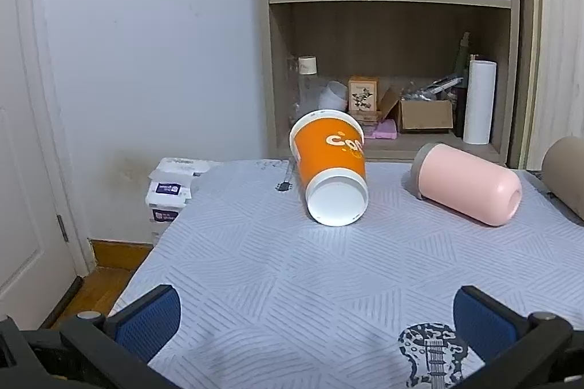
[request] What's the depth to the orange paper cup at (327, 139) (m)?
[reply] 0.45
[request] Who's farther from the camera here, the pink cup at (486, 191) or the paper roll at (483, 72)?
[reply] paper roll
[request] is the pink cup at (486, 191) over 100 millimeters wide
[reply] Nope.
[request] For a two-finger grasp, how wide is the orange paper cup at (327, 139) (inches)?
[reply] 3
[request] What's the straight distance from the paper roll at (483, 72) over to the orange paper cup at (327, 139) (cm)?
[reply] 52
